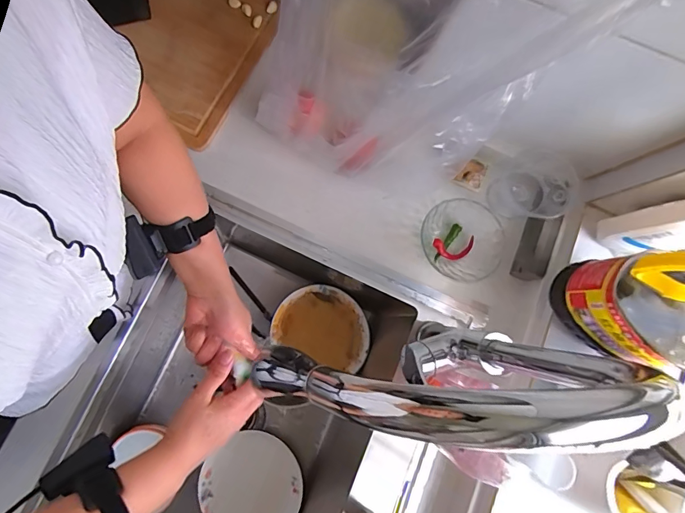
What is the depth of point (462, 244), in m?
0.59
